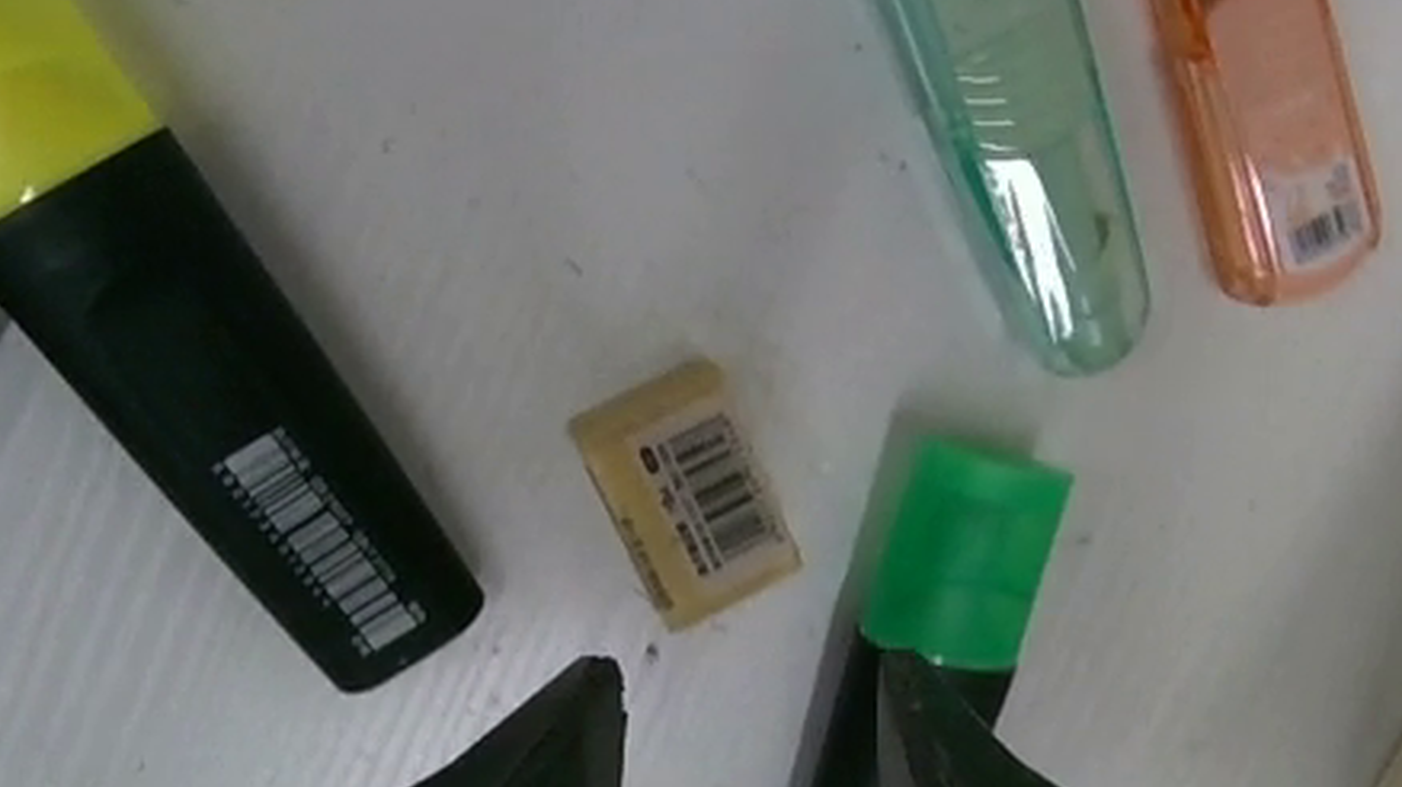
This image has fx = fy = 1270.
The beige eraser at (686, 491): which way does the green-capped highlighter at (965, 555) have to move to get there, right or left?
Left.
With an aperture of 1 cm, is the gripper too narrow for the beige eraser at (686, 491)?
Yes.
